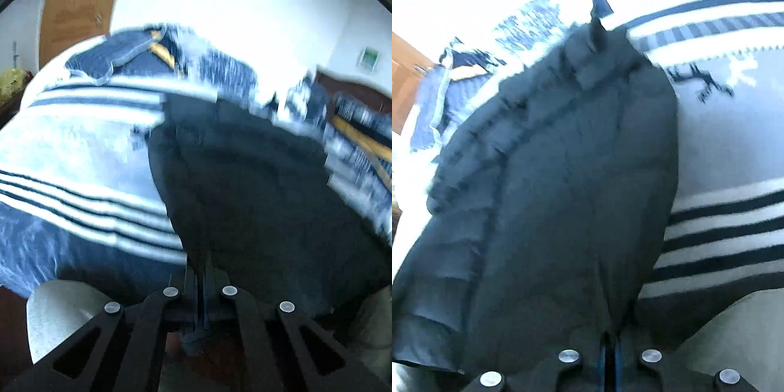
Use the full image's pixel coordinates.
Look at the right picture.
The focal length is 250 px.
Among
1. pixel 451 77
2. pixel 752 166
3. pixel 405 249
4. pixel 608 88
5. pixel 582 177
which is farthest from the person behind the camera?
pixel 451 77

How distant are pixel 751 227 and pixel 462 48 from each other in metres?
1.220

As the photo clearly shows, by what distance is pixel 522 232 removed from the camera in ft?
0.877

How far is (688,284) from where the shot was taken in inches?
7.56

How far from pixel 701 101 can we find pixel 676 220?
16.4 centimetres

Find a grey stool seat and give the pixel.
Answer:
(764,337)

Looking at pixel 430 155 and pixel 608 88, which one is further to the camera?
pixel 430 155

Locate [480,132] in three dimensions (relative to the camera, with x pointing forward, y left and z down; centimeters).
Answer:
(36.6, 17.1, -10.6)

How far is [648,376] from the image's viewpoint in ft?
0.209

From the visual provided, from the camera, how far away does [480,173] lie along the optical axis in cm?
35.1

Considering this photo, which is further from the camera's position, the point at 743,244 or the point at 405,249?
the point at 405,249

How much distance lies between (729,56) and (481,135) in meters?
0.398

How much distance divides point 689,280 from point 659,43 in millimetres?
425

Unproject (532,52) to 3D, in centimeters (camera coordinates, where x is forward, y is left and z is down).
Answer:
(81.5, 21.2, -54.7)

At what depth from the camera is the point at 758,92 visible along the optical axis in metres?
0.239

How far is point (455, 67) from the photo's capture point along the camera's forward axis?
90.1cm

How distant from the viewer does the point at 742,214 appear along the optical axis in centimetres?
19.0

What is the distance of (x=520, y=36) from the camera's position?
78.6 centimetres
